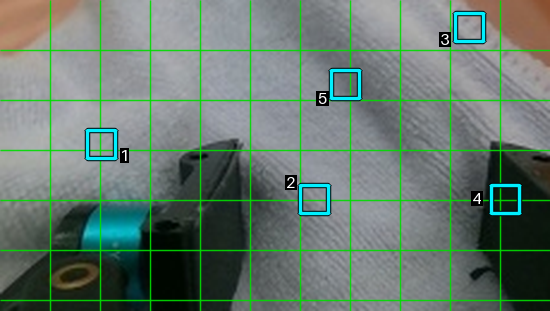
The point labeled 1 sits 10.1 cm from the camera.
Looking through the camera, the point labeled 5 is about 12.1 cm away.
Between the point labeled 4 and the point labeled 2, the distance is 3.7 cm.
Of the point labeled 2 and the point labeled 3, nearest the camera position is the point labeled 2.
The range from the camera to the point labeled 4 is 9.1 cm.
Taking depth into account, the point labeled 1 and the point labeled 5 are 5.5 cm apart.
